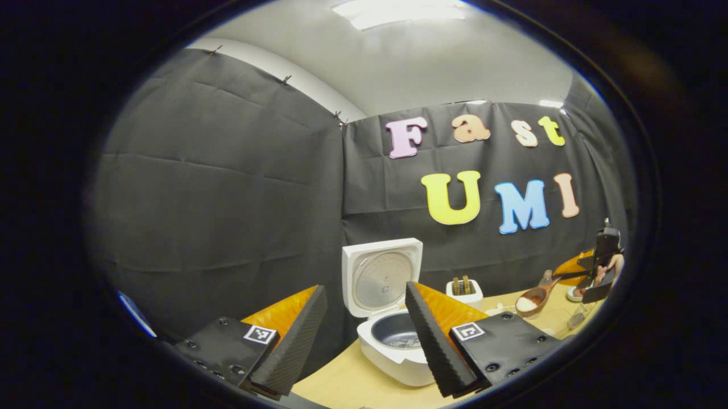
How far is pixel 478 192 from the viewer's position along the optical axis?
0.885m

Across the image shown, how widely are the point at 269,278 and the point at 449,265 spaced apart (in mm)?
930

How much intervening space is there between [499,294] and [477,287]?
1.449 ft

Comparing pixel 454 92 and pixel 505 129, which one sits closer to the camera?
pixel 505 129

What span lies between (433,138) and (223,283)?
1464 millimetres

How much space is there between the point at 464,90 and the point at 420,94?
80.1 centimetres

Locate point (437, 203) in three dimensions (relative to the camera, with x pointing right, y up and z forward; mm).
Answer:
(421, 19, 987)

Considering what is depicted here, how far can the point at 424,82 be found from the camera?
2.116 m

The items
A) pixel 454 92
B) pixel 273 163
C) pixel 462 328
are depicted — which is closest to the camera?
pixel 462 328

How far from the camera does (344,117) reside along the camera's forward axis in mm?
1603

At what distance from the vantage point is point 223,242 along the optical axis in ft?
1.753

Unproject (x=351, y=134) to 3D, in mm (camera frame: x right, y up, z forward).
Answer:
(-103, 683, 1423)

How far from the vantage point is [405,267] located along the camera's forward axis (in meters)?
0.526

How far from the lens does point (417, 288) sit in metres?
0.133

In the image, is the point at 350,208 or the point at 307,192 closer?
the point at 307,192

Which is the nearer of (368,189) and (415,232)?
(415,232)

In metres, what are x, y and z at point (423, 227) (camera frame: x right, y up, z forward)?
(0.342, -0.141, 1.001)

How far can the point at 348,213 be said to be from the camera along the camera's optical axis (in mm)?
1234

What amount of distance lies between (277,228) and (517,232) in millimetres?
1279

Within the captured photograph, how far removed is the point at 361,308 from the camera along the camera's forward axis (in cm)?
46.2

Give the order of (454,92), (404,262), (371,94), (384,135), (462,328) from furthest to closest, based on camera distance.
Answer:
(371,94)
(454,92)
(384,135)
(404,262)
(462,328)

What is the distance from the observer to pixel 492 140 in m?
0.876

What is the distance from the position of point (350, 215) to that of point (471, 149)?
939mm
